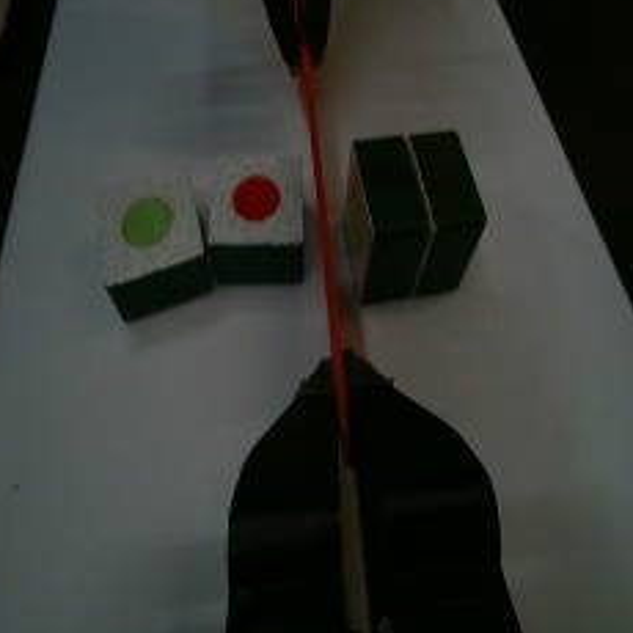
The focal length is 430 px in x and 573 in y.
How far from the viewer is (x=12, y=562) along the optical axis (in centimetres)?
13.3

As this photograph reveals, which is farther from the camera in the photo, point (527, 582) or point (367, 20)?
point (367, 20)

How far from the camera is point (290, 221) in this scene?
0.524 feet

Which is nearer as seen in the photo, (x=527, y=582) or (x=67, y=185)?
(x=527, y=582)

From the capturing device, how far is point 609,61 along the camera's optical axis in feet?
0.776

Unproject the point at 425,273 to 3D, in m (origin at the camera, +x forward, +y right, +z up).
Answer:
(0.162, 0.042, 0.012)

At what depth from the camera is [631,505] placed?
14.3cm

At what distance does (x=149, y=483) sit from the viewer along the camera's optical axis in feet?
0.470

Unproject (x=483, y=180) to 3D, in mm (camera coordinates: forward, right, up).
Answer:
(198, 79, 48)

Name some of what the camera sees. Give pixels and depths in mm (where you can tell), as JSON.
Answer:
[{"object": "red knife", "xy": [323, 205]}, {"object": "white cutting board", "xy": [540, 287], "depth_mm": 176}]

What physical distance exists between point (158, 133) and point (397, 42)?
0.134 meters

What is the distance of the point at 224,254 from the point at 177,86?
9.6 centimetres

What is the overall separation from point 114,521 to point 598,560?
0.522ft

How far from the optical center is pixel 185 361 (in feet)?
0.523

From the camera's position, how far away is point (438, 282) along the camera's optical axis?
168 millimetres

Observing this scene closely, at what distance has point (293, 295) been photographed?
0.562 ft

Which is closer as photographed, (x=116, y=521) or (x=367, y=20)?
(x=116, y=521)

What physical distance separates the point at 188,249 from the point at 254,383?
0.044m
